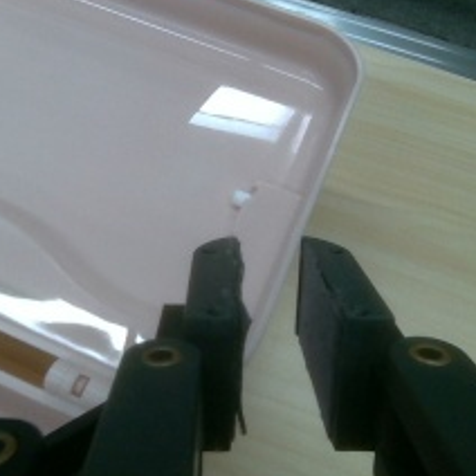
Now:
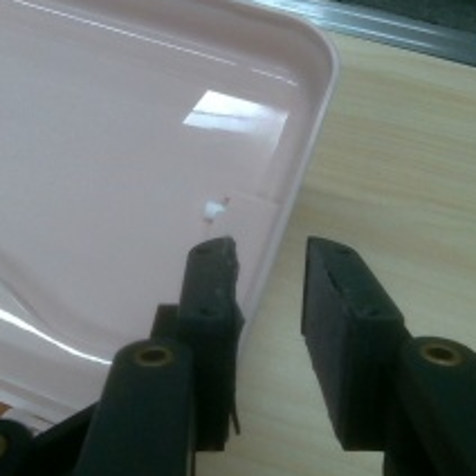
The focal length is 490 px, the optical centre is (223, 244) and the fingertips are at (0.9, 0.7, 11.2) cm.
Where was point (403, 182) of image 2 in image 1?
[410, 187]
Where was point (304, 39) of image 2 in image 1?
[332, 46]
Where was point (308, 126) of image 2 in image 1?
[332, 127]
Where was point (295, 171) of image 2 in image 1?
[318, 168]
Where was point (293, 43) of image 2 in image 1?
[321, 50]
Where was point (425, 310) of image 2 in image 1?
[425, 309]
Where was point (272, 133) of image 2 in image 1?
[297, 131]
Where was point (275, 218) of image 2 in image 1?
[297, 207]
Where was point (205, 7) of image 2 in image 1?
[239, 10]
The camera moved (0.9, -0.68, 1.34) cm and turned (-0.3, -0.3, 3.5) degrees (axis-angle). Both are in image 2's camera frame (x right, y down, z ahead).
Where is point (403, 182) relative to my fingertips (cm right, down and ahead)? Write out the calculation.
Match in image 1: (410, 187)
Lens distortion: small
Corrected for the turn = (410, 187) rotated by (0.3, 0.3, -3.5) degrees = (409, 173)
Shift in y = 173 − 182 = -9 px, too small to triangulate
Depth ≈ 27.0 cm
Right of the camera = (x − centre x) × depth / focal length = (403 − 223) × 27.0 / 490 = 9.9 cm
Down from the camera = (y − centre y) × depth / focal length = (182 − 244) × 27.0 / 490 = -3.4 cm
Offset = (right, down, depth) − fingertips = (9.9, -3.4, 27.0) − (0.9, 0.7, 11.2) = (9.0, -4.1, 15.8) cm
Is that point where the fingertips would close? no
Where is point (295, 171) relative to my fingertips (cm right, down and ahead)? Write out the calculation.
Match in image 1: (318, 168)
Lens distortion: small
Corrected for the turn = (318, 168) rotated by (0.3, 0.3, -3.5) degrees = (316, 160)
Shift in x = 316 − 295 = 21 px
Pixels from centre = 316 − 223 = 93 px
Depth = (focal length × move right − pixels from centre × move ahead) / shift = (490 × 0.9 − 93 × 1.34) / 21 = (441 − 124.62) / 21 = 316.38 / 21 = 15.1 cm
Right of the camera = (x − centre x) × depth / focal length = (295 − 223) × 15.1 / 490 = 2.2 cm
Down from the camera = (y − centre y) × depth / focal length = (171 − 244) × 15.1 / 490 = -2.2 cm
Offset = (right, down, depth) − fingertips = (2.2, -2.2, 15.1) − (0.9, 0.7, 11.2) = (1.3, -2.9, 3.9) cm
Is that point where the fingertips would close? no
